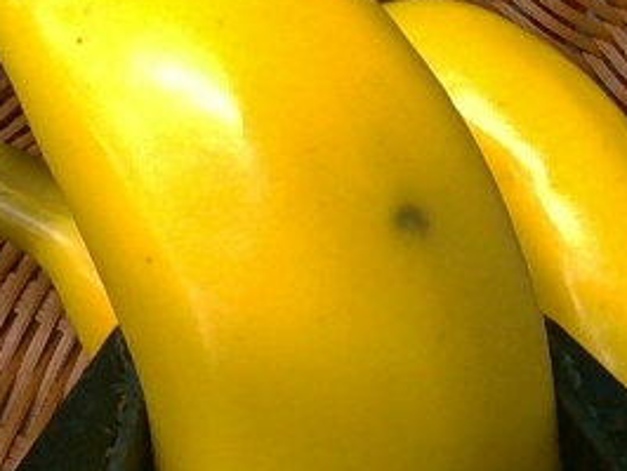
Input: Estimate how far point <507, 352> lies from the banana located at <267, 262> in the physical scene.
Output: about 2 cm
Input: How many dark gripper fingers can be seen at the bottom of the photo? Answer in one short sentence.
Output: Two dark gripper fingers can be seen.
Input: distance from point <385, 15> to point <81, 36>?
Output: about 3 cm
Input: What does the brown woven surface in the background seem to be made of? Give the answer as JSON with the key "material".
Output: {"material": "wicker"}
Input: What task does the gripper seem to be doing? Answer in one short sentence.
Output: It seems to be picking up or placing a yellow fruit at a basket.
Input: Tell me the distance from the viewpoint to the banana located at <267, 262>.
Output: about 7 cm
